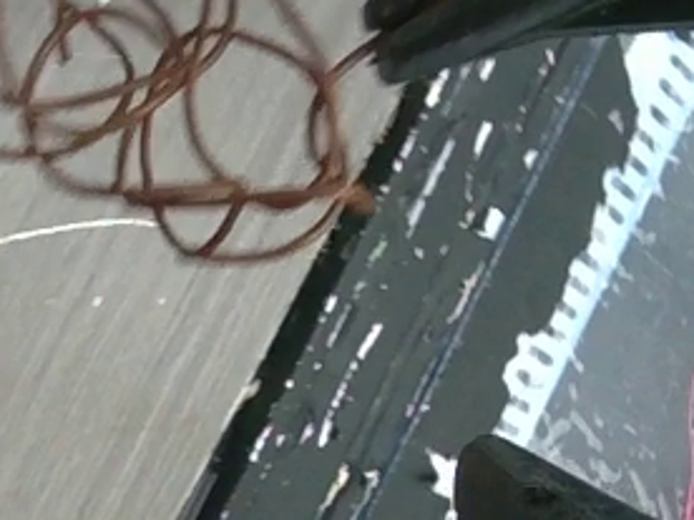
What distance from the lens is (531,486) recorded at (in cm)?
12.4

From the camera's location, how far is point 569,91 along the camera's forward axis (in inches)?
17.59

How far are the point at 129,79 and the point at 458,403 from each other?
191 millimetres

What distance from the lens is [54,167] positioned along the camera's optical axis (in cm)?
32.1

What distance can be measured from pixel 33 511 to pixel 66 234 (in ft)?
0.299

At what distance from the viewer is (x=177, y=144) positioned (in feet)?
1.137

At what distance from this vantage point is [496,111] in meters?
0.427

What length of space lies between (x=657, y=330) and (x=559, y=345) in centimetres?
5.9

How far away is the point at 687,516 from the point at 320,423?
0.228 metres

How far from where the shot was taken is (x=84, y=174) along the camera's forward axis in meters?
0.328

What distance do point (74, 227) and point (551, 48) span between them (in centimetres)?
20.7

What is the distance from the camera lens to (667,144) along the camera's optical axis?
19.12 inches

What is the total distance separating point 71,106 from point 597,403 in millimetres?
275

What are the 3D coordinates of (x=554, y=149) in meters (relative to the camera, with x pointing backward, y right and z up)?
(-0.444, 0.077, 0.042)

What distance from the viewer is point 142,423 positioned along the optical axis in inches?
14.05

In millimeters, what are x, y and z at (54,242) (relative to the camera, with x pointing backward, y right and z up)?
(-325, -90, 6)

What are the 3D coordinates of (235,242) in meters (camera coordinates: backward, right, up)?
(-0.367, -0.039, 0.006)

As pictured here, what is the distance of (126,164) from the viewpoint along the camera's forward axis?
1.095 ft
